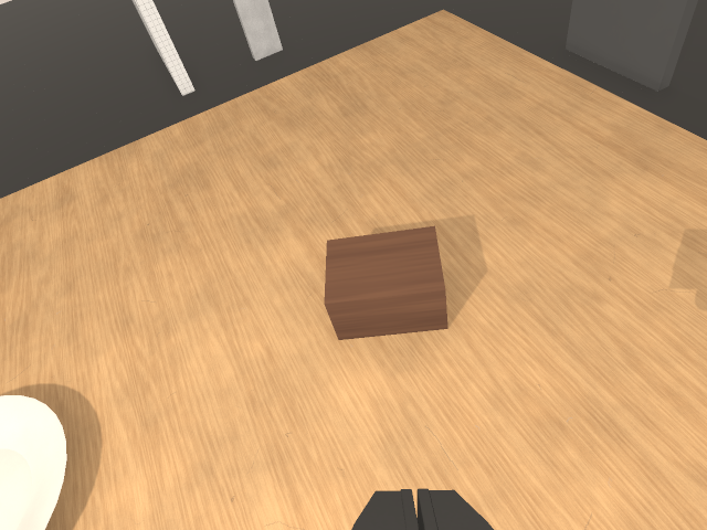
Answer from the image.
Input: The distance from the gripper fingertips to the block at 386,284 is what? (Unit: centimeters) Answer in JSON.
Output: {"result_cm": 23.6}
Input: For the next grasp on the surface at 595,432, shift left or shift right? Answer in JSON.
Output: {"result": "right"}
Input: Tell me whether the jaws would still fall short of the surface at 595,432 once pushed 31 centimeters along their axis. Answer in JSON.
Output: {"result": false}
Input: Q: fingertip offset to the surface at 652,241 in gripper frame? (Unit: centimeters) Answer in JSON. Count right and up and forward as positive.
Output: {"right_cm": 21.4, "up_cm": 1.6, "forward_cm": 28.2}
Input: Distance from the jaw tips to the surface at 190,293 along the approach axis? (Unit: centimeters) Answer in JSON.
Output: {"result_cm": 32.4}
